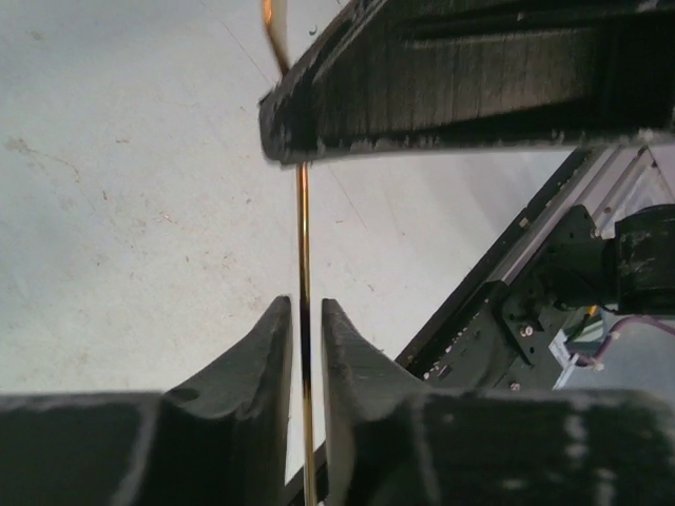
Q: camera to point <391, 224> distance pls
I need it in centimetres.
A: roughly 38.6 cm
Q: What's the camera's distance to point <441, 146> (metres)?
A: roughly 0.097 m
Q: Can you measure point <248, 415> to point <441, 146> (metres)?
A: roughly 0.069 m
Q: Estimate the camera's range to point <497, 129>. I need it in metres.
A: roughly 0.095 m
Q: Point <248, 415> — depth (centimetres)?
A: roughly 5.5 cm
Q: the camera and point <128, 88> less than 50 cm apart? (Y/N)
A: Y
